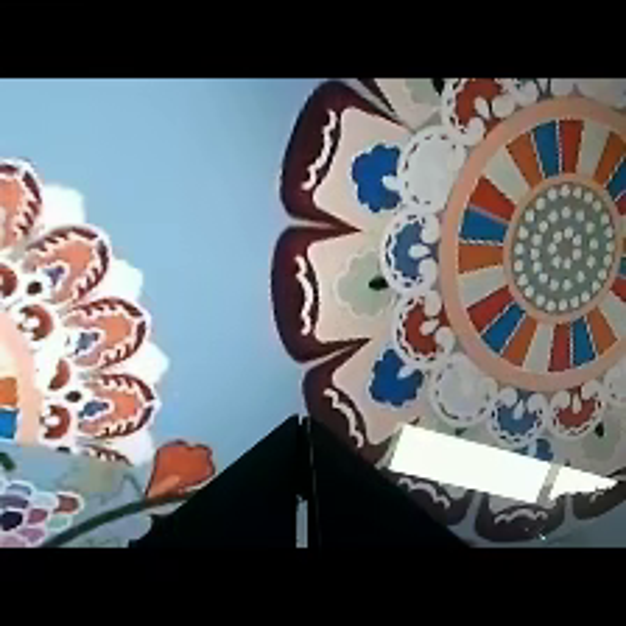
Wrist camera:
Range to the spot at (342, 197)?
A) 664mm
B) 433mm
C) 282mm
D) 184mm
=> B)
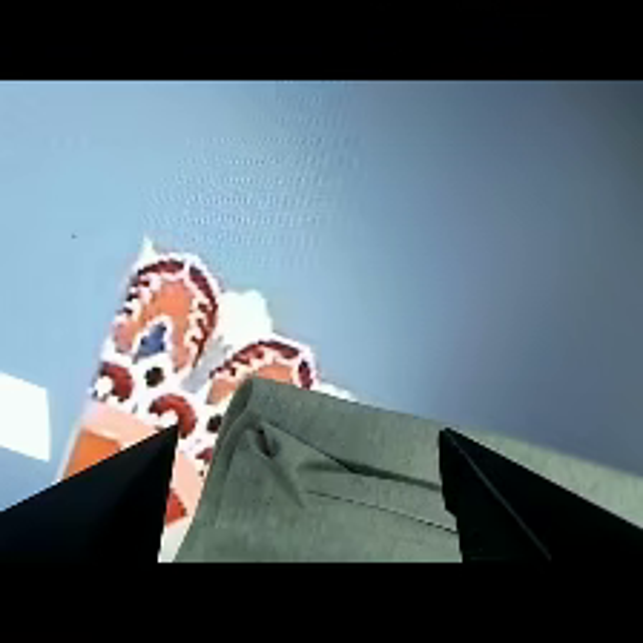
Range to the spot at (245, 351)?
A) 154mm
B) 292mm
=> B)
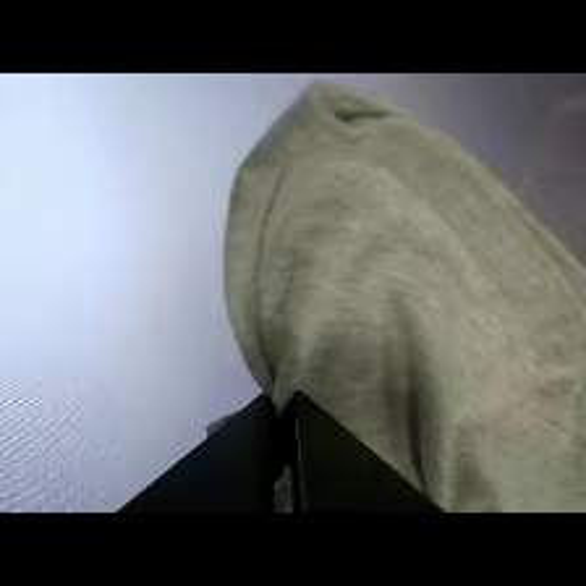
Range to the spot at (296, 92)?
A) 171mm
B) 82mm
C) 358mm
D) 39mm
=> A)
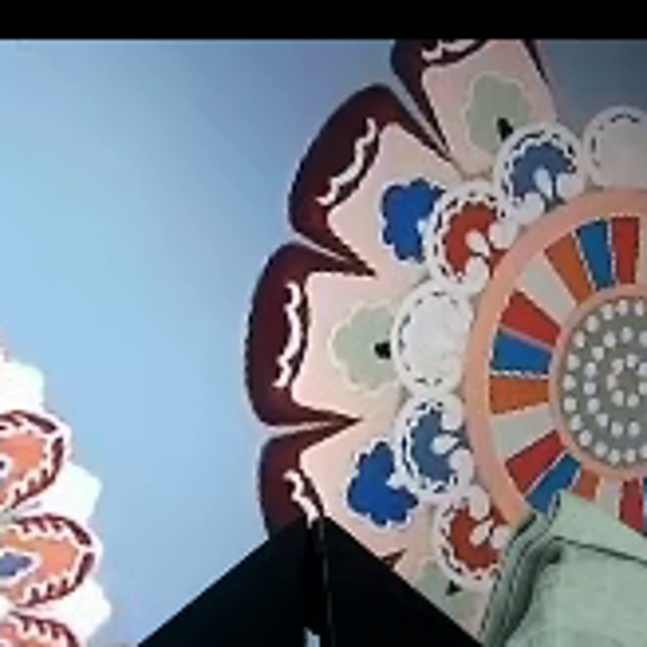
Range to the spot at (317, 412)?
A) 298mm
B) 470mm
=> B)
